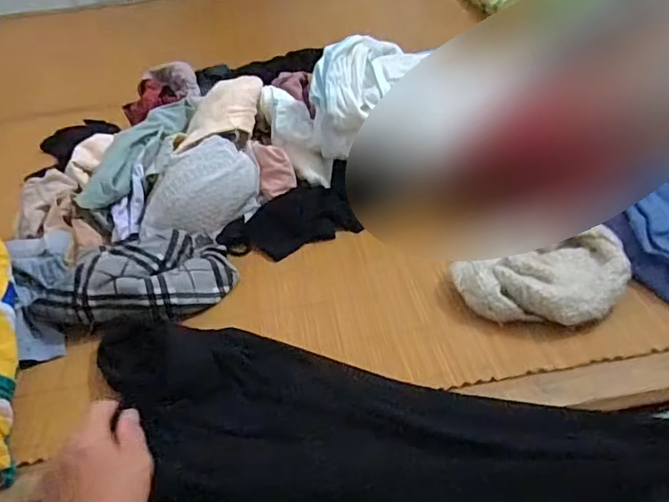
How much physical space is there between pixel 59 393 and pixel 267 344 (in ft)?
0.759

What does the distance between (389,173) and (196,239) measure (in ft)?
0.976

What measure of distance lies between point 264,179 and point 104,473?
1.444 ft

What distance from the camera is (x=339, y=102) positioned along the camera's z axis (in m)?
0.724

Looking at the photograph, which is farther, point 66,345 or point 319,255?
point 319,255

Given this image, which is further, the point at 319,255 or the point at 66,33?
the point at 66,33

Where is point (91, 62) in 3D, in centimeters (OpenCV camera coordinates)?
(-75.3, -58.6, 163.0)

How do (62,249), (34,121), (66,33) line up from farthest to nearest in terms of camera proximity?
(66,33) → (34,121) → (62,249)

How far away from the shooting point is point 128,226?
67.3 centimetres

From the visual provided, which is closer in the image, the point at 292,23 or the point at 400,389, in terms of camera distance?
the point at 400,389

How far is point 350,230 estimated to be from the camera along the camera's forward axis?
74.3cm

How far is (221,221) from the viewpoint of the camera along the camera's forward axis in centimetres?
68.9

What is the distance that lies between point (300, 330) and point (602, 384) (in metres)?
0.306

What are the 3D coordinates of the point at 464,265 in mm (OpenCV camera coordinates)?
(148, 17, 601)

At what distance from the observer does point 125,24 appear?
1707 millimetres

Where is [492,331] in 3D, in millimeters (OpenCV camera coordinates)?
(167, 85, 556)

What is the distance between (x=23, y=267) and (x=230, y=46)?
4.452 ft

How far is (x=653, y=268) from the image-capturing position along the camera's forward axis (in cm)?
59.4

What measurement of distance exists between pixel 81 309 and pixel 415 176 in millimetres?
469

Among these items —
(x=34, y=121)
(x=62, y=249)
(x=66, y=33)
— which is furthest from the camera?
(x=66, y=33)

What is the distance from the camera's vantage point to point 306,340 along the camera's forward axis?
573 mm

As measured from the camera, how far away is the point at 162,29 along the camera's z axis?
1.711 metres

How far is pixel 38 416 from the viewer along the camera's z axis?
536mm
